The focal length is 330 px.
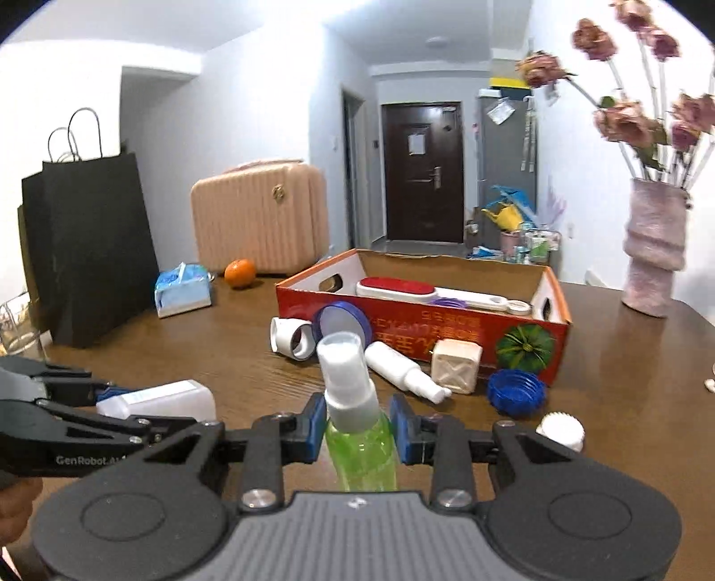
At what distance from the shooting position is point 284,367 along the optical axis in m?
0.357

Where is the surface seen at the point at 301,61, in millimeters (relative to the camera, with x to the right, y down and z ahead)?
(-520, -2325, 2250)

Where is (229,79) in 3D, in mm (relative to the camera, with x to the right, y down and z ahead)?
(-1308, -2438, 2484)

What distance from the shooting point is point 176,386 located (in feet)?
0.682

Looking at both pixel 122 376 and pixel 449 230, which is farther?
pixel 449 230

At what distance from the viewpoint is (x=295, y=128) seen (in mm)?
2545

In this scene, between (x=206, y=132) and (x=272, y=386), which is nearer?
(x=272, y=386)

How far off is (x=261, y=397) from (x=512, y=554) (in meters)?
0.296

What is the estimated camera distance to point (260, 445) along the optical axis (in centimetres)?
7.8

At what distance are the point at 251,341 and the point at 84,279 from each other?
0.339 metres

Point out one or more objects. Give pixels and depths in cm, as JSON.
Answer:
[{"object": "green spray bottle", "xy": [359, 442], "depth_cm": 12.7}]

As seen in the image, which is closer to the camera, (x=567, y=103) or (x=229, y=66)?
(x=567, y=103)

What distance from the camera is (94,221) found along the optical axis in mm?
426

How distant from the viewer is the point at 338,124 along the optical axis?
3.080 metres

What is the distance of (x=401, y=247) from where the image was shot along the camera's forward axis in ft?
14.422

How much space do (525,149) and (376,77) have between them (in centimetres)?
274.0

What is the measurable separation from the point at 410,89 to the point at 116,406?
5.093m

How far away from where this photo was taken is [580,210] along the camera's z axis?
138.2 centimetres
